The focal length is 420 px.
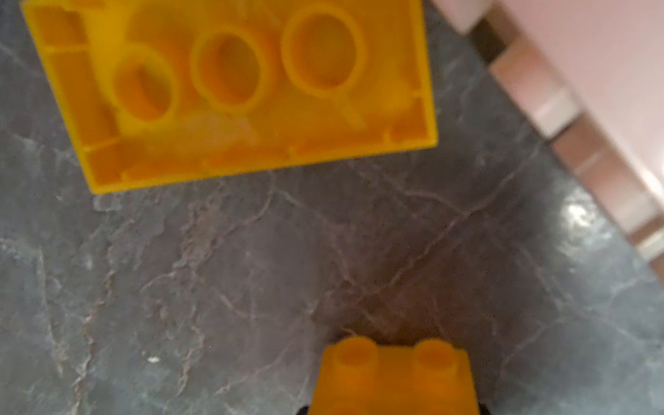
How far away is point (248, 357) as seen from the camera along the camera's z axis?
106mm

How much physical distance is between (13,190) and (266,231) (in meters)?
0.060

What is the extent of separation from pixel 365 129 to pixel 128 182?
44mm

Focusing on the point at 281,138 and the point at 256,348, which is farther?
the point at 256,348

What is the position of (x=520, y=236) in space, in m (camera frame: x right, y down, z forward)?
(0.037, 0.005, 0.078)

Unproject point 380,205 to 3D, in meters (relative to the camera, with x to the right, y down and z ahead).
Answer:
(0.010, -0.001, 0.084)

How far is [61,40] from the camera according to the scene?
0.076 meters

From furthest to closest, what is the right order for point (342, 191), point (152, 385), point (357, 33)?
point (152, 385) → point (342, 191) → point (357, 33)

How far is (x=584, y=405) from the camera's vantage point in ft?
0.287

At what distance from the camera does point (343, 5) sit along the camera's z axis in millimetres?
61

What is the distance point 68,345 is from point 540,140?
124 mm

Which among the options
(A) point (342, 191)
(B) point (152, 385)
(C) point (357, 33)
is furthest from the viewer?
(B) point (152, 385)

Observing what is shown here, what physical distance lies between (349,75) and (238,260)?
0.049 meters

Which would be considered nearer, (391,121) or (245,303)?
(391,121)

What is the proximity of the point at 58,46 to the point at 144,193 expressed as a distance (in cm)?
3.2

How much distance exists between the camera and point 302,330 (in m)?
0.100

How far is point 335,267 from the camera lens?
91mm

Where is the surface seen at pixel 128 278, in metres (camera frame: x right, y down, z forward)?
(-0.047, 0.015, 0.107)

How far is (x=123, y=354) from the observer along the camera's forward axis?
0.381ft

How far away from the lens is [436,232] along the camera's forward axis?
0.083m

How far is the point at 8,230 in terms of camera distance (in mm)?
111

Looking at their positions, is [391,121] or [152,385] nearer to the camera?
[391,121]

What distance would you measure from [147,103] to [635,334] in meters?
0.103
